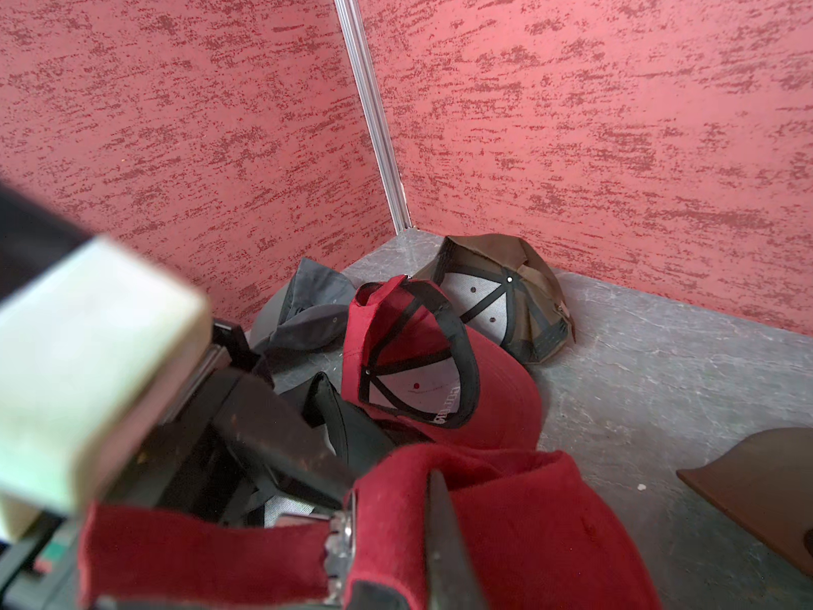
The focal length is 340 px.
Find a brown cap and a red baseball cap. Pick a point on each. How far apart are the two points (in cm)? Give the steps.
Brown cap: pixel (498, 282), depth ≈ 55.6 cm
Red baseball cap: pixel (427, 373), depth ≈ 47.6 cm
Difference across the image ≈ 16.9 cm
Depth difference = 55.6 − 47.6 = 8.0 cm
Distance = √(difference across the image² + depth difference²) = √(16.9² + 8.0²) = 18.7 cm
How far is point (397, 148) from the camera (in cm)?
82.9
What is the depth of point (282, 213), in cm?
74.4
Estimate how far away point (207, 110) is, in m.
0.610
